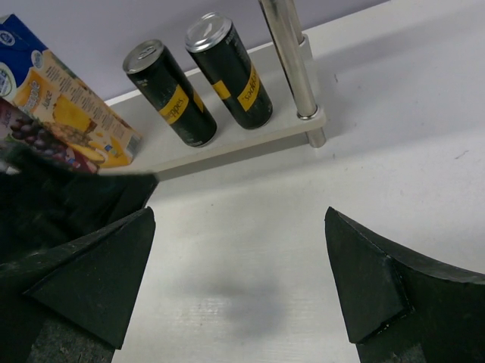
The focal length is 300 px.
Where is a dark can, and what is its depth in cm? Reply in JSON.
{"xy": [214, 45], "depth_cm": 30.1}
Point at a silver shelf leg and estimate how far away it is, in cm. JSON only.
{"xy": [280, 14], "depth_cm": 28.0}
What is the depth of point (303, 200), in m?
0.402
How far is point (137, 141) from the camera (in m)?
0.497
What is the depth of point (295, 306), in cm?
33.6
